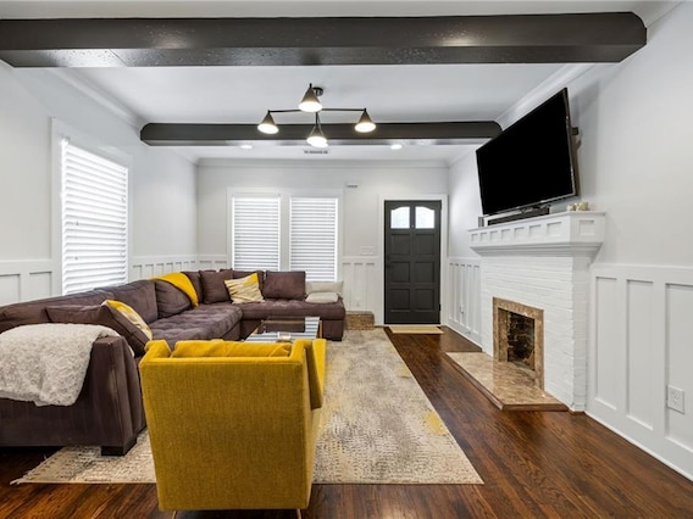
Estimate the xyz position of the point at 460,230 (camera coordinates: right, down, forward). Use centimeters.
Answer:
(172, -43, 560)

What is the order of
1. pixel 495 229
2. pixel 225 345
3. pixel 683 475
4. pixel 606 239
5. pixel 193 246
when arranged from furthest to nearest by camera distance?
pixel 193 246 → pixel 495 229 → pixel 606 239 → pixel 683 475 → pixel 225 345

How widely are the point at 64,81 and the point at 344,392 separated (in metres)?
3.54

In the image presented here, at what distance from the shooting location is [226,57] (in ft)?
7.93

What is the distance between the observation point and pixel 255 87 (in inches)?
130

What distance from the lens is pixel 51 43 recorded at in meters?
2.26

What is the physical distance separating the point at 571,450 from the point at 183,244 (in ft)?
17.0

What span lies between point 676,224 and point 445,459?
1.90m

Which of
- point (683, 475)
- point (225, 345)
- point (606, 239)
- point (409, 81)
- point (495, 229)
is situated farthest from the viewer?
point (495, 229)

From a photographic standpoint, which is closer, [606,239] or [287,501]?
[287,501]

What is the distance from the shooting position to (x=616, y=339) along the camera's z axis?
2.61m

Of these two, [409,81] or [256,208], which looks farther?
[256,208]

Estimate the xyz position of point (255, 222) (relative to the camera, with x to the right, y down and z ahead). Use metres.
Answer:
(-1.52, -0.62, 6.03)

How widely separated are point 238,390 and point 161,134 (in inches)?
155

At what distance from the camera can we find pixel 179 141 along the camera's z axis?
4.33 meters

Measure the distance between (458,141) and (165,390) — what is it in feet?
13.5

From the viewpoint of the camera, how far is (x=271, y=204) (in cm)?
602

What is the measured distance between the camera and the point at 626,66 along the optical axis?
8.29 feet

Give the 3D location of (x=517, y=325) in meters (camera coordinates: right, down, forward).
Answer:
(1.87, 0.73, 4.07)

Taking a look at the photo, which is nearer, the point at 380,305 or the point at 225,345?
the point at 225,345

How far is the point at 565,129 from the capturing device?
9.27 ft

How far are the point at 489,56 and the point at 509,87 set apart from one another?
1090 mm

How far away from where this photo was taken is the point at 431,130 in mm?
4223
